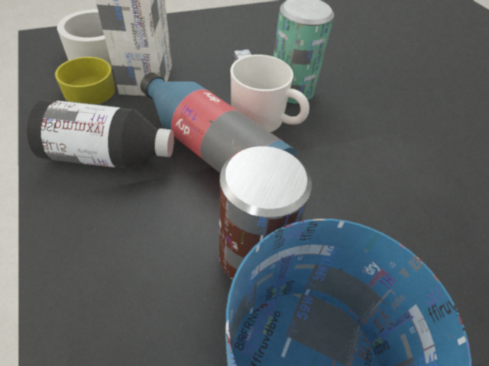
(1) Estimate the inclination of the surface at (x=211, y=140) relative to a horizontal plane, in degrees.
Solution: 55°
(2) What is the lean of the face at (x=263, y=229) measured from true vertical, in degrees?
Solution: 0°
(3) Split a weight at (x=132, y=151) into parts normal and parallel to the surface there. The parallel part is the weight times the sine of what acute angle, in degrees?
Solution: 77°
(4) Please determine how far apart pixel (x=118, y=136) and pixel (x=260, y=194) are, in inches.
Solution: 7.5in
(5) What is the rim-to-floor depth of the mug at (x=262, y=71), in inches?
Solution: 2.5in
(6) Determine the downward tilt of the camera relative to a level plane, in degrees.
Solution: 50°
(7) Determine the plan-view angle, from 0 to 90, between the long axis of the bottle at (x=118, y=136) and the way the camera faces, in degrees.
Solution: 89°
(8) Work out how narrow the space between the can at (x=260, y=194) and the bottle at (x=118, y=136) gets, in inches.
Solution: 4.2in
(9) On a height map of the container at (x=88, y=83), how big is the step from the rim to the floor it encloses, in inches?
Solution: 1.1in
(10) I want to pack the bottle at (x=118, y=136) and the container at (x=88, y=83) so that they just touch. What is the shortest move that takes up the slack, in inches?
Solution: 2.0in
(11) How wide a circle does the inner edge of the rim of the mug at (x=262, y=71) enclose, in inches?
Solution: 2.8in
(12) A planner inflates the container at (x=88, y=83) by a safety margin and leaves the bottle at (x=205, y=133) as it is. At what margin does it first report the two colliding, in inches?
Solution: 2.1in
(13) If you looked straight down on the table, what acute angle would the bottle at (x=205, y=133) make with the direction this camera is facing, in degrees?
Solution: 50°
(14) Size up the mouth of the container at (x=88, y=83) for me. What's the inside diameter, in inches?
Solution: 2.6in
